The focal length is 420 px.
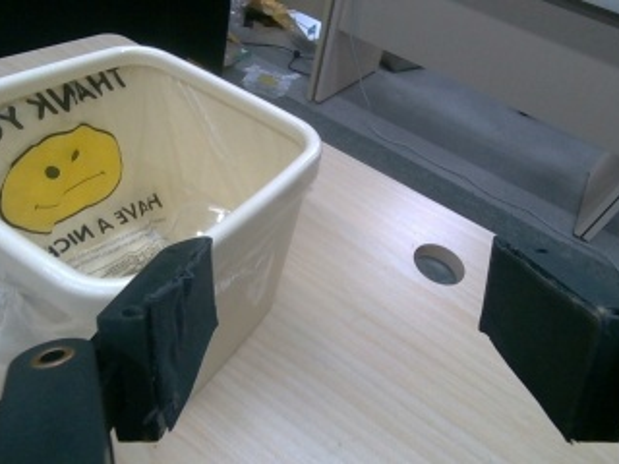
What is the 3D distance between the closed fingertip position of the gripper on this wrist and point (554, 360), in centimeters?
5.4

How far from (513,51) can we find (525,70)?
0.073m

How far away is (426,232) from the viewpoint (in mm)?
419

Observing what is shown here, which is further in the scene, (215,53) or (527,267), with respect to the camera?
(215,53)

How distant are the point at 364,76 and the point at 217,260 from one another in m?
2.067

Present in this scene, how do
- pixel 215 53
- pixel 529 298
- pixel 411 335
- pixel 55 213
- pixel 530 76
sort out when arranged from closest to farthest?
pixel 529 298 < pixel 55 213 < pixel 411 335 < pixel 530 76 < pixel 215 53

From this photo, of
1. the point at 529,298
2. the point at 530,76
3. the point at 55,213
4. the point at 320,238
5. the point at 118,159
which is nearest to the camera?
the point at 529,298

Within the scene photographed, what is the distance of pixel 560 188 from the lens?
1724 millimetres

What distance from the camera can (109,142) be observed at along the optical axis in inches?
11.19

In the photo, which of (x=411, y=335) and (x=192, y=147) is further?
(x=411, y=335)

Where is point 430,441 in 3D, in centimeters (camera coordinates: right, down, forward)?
(8.0, 13.9, 27.8)

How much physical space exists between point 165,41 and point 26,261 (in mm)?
1499

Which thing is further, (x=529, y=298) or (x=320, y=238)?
(x=320, y=238)

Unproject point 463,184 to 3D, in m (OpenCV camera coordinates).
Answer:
(0.593, -0.183, 1.619)

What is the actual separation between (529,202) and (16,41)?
1.742 metres

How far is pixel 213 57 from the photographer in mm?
1518

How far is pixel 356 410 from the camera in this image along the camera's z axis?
0.283 metres

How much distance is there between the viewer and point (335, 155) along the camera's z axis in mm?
480

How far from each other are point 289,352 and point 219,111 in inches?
6.80

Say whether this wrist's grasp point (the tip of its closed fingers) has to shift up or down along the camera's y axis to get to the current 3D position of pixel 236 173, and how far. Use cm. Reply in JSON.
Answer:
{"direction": "up", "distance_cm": 4.7}

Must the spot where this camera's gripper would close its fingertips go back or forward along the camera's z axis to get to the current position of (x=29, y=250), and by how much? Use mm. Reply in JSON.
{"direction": "forward", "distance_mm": 36}

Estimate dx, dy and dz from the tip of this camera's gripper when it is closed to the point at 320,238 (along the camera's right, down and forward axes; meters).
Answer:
(0.001, 0.000, 0.274)

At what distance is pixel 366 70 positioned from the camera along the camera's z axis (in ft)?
6.680

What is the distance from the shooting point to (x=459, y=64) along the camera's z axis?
4.751 feet

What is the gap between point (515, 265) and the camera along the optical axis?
86 mm

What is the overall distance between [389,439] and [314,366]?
0.068 metres

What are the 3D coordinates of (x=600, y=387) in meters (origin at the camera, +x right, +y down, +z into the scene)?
(0.047, 0.025, 0.067)
